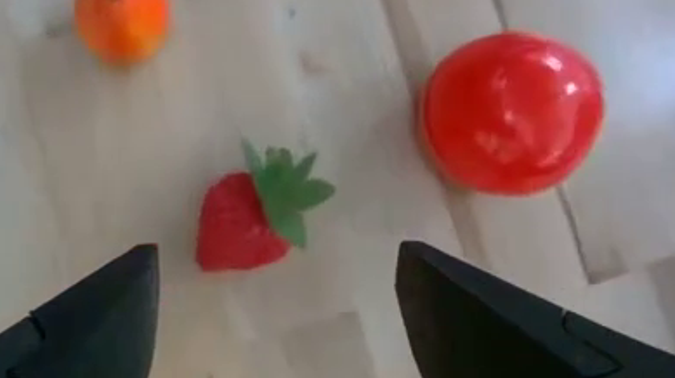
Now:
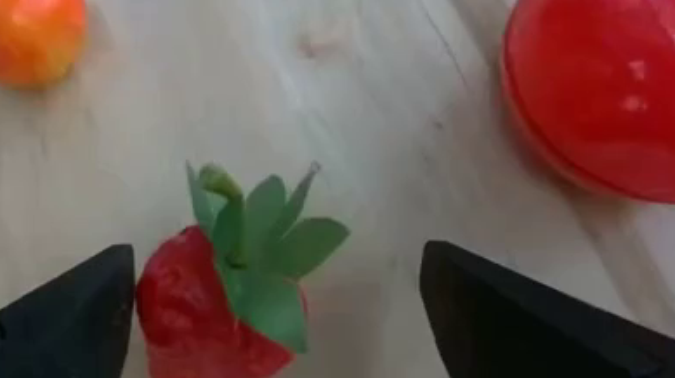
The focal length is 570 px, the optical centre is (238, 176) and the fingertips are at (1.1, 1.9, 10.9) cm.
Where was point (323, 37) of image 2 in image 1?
[318, 61]
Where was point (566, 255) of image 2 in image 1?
[433, 213]
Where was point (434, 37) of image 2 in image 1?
[384, 74]
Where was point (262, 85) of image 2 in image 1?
[276, 86]
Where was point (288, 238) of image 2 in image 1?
[301, 188]
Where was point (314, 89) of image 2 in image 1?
[308, 95]
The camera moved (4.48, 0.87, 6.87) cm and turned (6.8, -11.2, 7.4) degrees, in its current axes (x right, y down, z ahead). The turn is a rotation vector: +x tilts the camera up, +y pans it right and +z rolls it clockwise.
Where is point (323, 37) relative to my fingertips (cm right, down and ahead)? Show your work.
Match in image 1: (318, 61)
Lens distortion: small
With the camera's turn undone = (318, 61) rotated by (-6.8, 11.2, -7.4) degrees = (422, 110)
Disparity in x = 422 − 323 = 99 px
Pixels from centre = 422 − 238 = 184 px
Depth = (focal length × move right − pixels from centre × move ahead) / disparity = (570 × 4.48 − 184 × 6.87) / 99 = (2553.6 − 1264.08) / 99 = 1289.52 / 99 = 13.0 cm
Right of the camera = (x − centre x) × depth / focal length = (323 − 238) × 13.0 / 570 = 1.9 cm
Down from the camera = (y − centre y) × depth / focal length = (37 − 176) × 13.0 / 570 = -3.2 cm
From the fingertips = (right, down, depth) − fingertips = (1.9, -3.2, 13.0) − (1.1, 1.9, 10.9) = (0.8, -5.1, 2.1) cm
Would closing now pinch that exact spot? no
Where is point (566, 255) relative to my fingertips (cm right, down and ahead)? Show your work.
Match in image 1: (433, 213)
Lens distortion: small, but there's too little parallax to triangulate reliably
Depth ≈ 11.6 cm
Right of the camera = (x − centre x) × depth / focal length = (566 − 238) × 11.6 / 570 = 6.7 cm
Down from the camera = (y − centre y) × depth / focal length = (255 − 176) × 11.6 / 570 = 1.6 cm
From the fingertips = (right, down, depth) − fingertips = (6.7, 1.6, 11.6) − (1.1, 1.9, 10.9) = (5.6, -0.3, 0.7) cm
Would closing now pinch that exact spot? no
